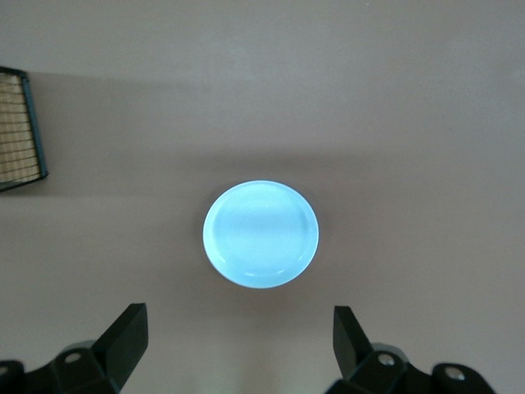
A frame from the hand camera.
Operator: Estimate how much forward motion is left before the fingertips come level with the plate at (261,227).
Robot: 0.356 m
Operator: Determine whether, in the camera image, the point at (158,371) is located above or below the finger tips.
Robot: below
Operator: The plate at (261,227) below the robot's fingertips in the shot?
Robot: no
